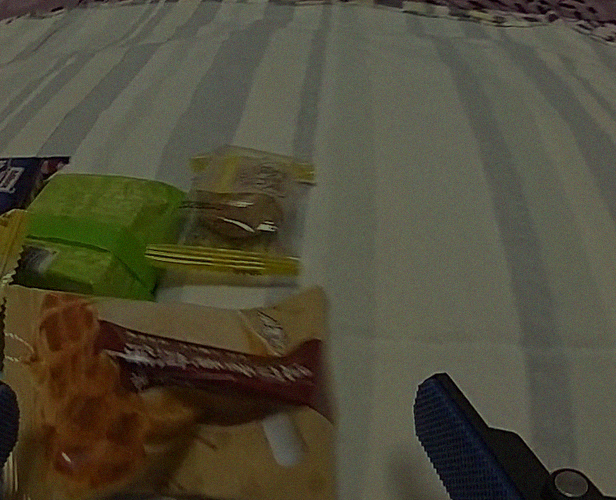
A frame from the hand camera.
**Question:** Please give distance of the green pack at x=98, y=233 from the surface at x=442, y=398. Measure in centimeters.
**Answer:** about 13.6 centimetres

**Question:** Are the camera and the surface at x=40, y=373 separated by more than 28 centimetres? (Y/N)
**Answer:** N

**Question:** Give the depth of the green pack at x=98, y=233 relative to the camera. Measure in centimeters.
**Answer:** about 17.5 centimetres

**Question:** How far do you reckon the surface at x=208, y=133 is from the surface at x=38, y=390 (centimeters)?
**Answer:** about 17.2 centimetres

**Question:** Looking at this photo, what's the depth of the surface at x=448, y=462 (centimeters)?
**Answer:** about 9.8 centimetres

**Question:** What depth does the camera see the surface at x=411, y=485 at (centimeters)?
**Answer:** about 13.7 centimetres

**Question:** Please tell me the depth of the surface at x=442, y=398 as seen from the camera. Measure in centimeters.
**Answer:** about 10.3 centimetres

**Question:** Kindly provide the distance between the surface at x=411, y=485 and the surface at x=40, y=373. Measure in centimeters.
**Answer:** about 11.5 centimetres

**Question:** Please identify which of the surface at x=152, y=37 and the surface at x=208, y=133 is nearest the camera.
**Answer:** the surface at x=208, y=133

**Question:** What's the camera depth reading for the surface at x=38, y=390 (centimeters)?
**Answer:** about 12.3 centimetres

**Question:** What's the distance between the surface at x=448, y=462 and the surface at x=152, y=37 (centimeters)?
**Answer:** about 49.6 centimetres

